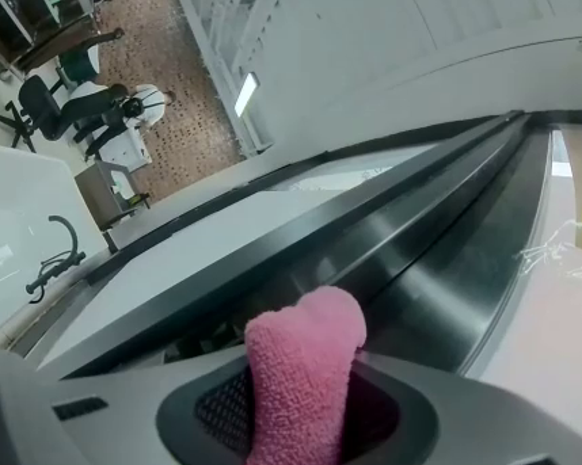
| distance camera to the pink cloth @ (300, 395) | 6.6 cm. |
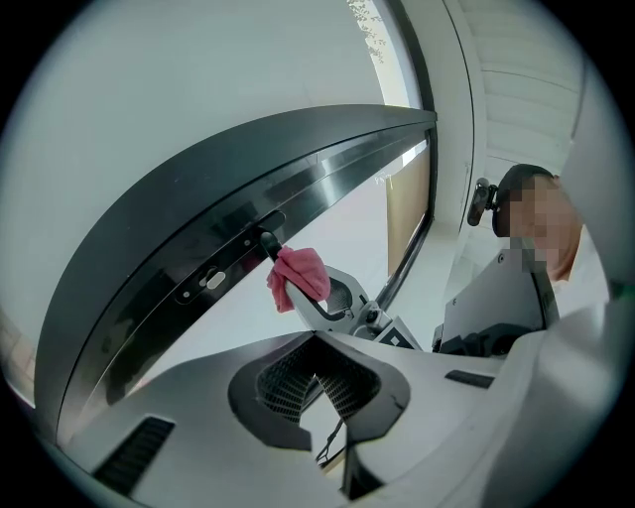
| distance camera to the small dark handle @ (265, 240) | 19.6 cm. |
